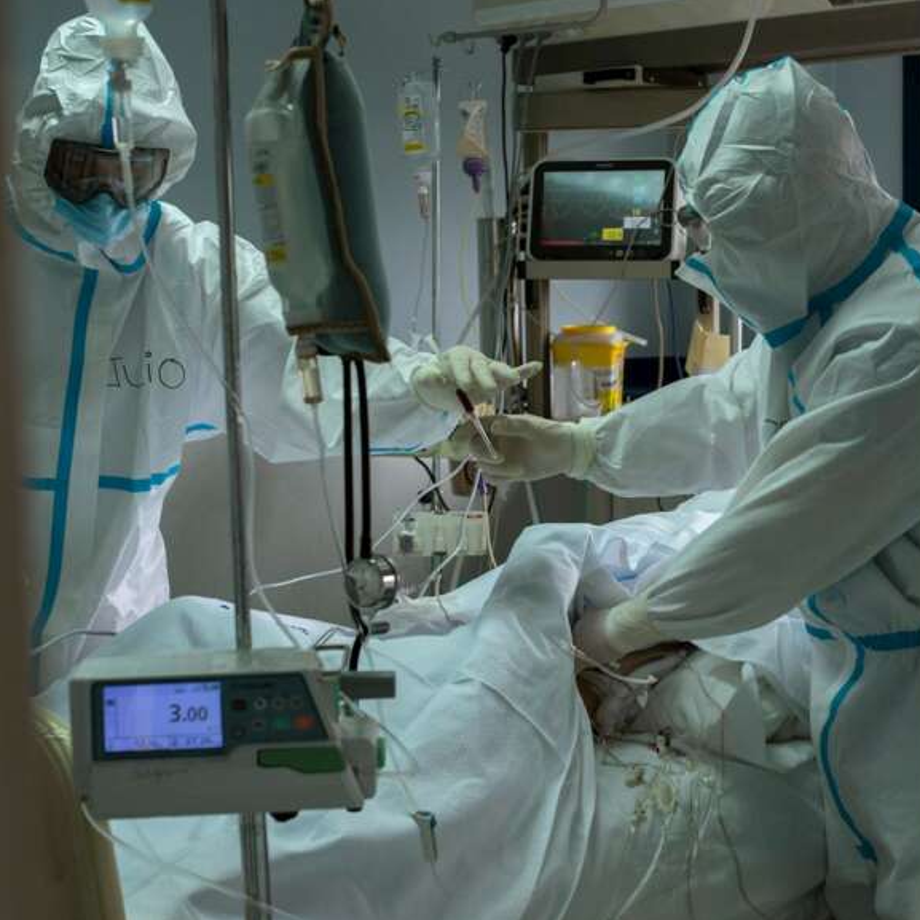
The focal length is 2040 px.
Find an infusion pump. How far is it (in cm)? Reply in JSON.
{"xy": [224, 732], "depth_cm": 176.3}
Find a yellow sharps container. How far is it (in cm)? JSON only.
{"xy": [587, 370], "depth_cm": 365.9}
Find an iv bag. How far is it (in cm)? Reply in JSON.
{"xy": [318, 195], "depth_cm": 180.3}
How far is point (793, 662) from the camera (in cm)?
281.0
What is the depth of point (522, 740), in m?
2.486
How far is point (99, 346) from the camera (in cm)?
287.6
